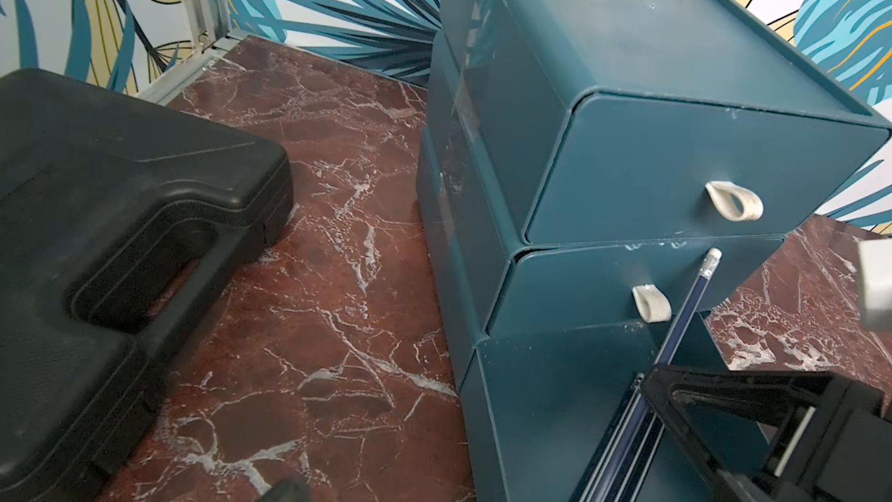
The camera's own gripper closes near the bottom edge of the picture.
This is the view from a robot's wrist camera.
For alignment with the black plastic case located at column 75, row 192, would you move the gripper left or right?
Left
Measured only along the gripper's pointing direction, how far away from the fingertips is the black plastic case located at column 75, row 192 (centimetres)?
17.1cm
